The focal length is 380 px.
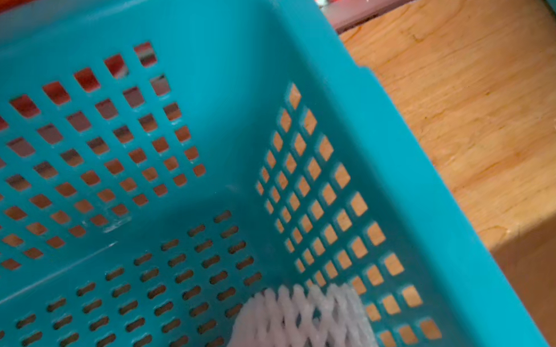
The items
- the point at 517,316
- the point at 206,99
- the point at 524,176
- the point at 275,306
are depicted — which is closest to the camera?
the point at 517,316

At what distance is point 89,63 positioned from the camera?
133mm

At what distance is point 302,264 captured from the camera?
184mm

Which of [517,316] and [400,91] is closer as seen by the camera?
[517,316]

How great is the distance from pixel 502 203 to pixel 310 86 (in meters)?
0.16

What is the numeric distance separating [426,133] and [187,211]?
0.15 m

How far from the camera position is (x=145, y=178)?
0.599 feet

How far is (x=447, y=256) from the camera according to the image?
103 millimetres

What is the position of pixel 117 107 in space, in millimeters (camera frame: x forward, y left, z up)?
(149, 59, 22)

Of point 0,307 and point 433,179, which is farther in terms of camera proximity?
point 0,307

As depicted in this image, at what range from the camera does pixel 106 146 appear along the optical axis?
0.16 m

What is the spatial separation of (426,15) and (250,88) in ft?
0.55

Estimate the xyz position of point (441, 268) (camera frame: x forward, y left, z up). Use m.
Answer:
(0.102, -0.045, -0.025)

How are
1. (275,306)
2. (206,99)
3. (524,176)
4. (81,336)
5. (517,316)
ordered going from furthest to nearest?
(524,176) → (81,336) → (206,99) → (275,306) → (517,316)

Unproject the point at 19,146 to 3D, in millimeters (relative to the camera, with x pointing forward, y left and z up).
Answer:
(143, 92, 8)

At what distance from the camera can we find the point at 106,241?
19.8 centimetres

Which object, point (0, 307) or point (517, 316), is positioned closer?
point (517, 316)

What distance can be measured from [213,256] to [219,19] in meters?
0.11

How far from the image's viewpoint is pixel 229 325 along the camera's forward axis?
0.19 m

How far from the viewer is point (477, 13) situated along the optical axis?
0.27 metres

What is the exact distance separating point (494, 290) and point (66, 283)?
192mm

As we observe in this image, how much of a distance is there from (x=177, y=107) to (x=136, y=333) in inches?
4.16

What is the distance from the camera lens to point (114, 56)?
0.461 feet
